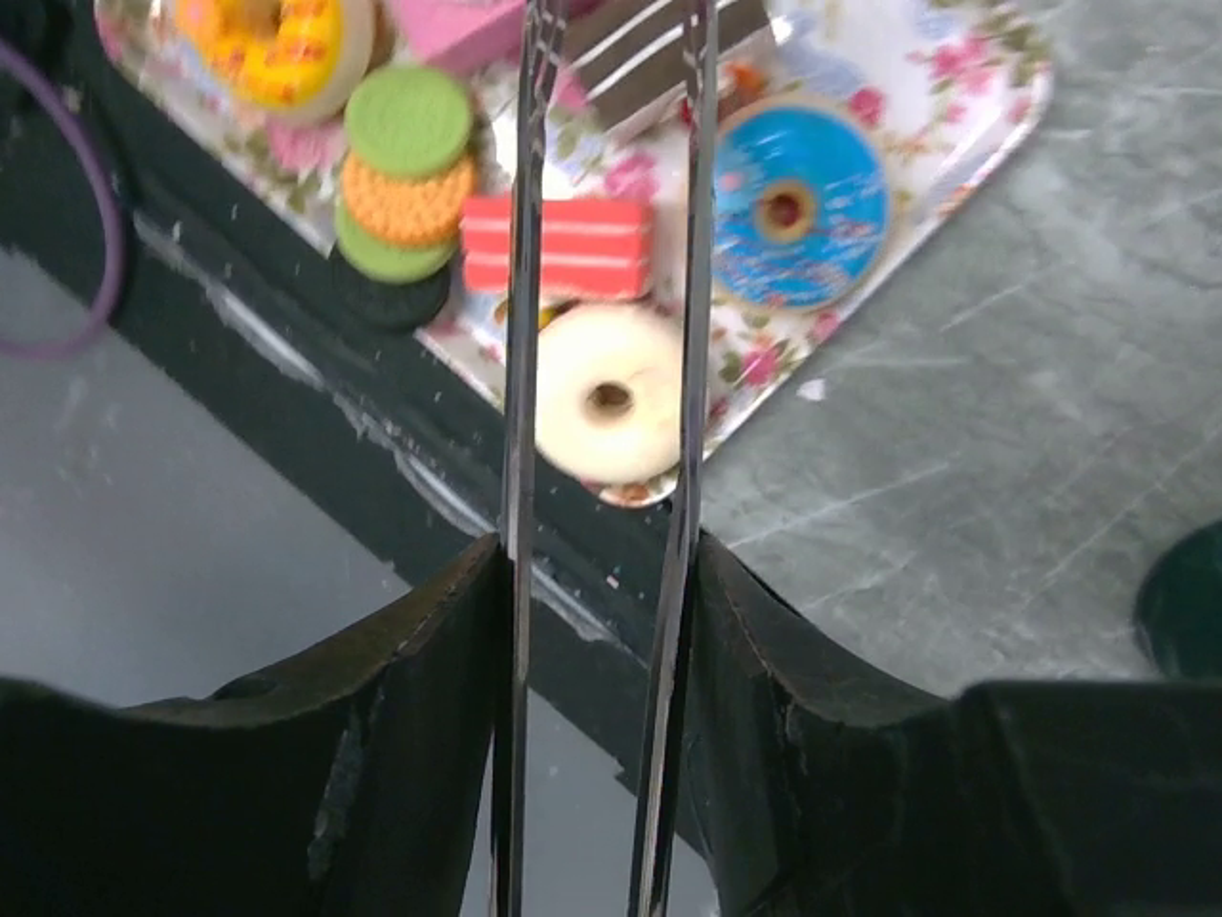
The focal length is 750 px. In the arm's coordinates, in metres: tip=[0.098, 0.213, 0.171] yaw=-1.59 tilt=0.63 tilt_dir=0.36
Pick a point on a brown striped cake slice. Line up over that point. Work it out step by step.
Brown striped cake slice: pixel (650, 48)
Where the gripper would land: (720, 390)
Gap right in the picture ≈ -0.021 m
Gap up in the picture ≈ 0.115 m
Picture right, in the arm's axes = (cos(yaw), sin(yaw)) = (cos(-1.59), sin(-1.59)) = (-0.019, -1.000)
Picture up, in the arm's axes = (-sin(yaw), cos(yaw)) = (1.000, -0.019)
Move = gap right * picture right + gap up * picture up = -0.021 * (-0.019, -1.000) + 0.115 * (1.000, -0.019) = (0.115, 0.019) m
Target = tip + move = (0.098, 0.213) + (0.115, 0.019) = (0.213, 0.232) m
Length of the move = sqrt(0.115^2 + 0.019^2) = 0.117 m
Lined up before the move (within 0.02 m)? 0.117 >= 0.02, so no
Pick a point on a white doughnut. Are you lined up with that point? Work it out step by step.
White doughnut: pixel (608, 392)
Where the gripper would land: (720, 390)
Gap right in the picture ≈ -0.038 m
Gap up in the picture ≈ 0.001 m
Picture right, in the arm's axes = (cos(yaw), sin(yaw)) = (cos(-1.59), sin(-1.59)) = (-0.019, -1.000)
Picture up, in the arm's axes = (-sin(yaw), cos(yaw)) = (1.000, -0.019)
Move = gap right * picture right + gap up * picture up = -0.038 * (-0.019, -1.000) + 0.001 * (1.000, -0.019) = (0.002, 0.038) m
Target = tip + move = (0.098, 0.213) + (0.002, 0.038) = (0.100, 0.251) m
Length of the move = sqrt(0.002^2 + 0.038^2) = 0.038 m
Lined up (within 0.02 m)? 0.038 >= 0.02, so no
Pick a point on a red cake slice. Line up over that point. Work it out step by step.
Red cake slice: pixel (558, 247)
Where the gripper would land: (720, 390)
Gap right in the picture ≈ -0.053 m
Gap up in the picture ≈ 0.054 m
Picture right, in the arm's axes = (cos(yaw), sin(yaw)) = (cos(-1.59), sin(-1.59)) = (-0.019, -1.000)
Picture up, in the arm's axes = (-sin(yaw), cos(yaw)) = (1.000, -0.019)
Move = gap right * picture right + gap up * picture up = -0.053 * (-0.019, -1.000) + 0.054 * (1.000, -0.019) = (0.055, 0.052) m
Target = tip + move = (0.098, 0.213) + (0.055, 0.052) = (0.153, 0.265) m
Length of the move = sqrt(0.055^2 + 0.052^2) = 0.076 m
Lined up before the move (within 0.02 m)? 0.076 >= 0.02, so no
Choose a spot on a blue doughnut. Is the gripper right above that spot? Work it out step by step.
Blue doughnut: pixel (787, 201)
Where the gripper would land: (720, 390)
Gap right in the picture ≈ 0.025 m
Gap up in the picture ≈ 0.068 m
Picture right, in the arm's axes = (cos(yaw), sin(yaw)) = (cos(-1.59), sin(-1.59)) = (-0.019, -1.000)
Picture up, in the arm's axes = (-sin(yaw), cos(yaw)) = (1.000, -0.019)
Move = gap right * picture right + gap up * picture up = 0.025 * (-0.019, -1.000) + 0.068 * (1.000, -0.019) = (0.068, -0.026) m
Target = tip + move = (0.098, 0.213) + (0.068, -0.026) = (0.166, 0.187) m
Length of the move = sqrt(0.068^2 + (-0.026)^2) = 0.073 m
Lined up (within 0.02 m)? 0.073 >= 0.02, so no
